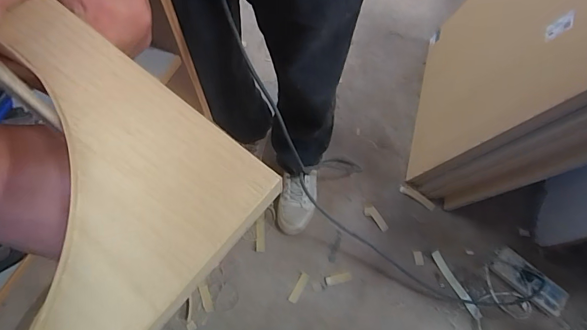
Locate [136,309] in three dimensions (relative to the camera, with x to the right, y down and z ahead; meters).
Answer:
(-0.055, 0.051, 0.133)

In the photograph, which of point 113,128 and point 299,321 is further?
point 299,321

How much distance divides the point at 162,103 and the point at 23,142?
0.283 feet

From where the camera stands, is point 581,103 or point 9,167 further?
point 581,103

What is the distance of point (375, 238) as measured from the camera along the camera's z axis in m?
1.060

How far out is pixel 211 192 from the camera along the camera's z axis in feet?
0.490

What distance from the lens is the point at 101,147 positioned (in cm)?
15.4

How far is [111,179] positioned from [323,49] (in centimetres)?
51.8

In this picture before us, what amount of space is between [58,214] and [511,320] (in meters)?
1.094

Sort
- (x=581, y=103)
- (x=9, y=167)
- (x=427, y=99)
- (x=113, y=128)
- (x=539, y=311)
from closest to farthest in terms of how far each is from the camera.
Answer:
1. (x=113, y=128)
2. (x=9, y=167)
3. (x=581, y=103)
4. (x=539, y=311)
5. (x=427, y=99)

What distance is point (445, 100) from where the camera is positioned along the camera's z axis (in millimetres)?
1120

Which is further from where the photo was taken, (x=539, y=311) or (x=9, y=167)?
(x=539, y=311)

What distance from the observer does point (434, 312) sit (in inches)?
38.42

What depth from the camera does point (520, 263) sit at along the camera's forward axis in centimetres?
100.2

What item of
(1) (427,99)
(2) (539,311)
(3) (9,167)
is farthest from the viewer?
(1) (427,99)

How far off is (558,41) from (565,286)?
62.6 centimetres

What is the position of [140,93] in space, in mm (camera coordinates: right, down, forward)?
(-67, -31, 166)

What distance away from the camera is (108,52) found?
17.3 cm

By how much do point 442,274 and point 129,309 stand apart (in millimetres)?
1026

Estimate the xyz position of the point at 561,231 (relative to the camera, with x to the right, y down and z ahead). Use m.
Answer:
(0.726, 0.180, 1.016)

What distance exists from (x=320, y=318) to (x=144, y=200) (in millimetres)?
933

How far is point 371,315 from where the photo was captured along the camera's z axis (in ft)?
3.219

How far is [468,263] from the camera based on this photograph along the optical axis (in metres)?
1.022
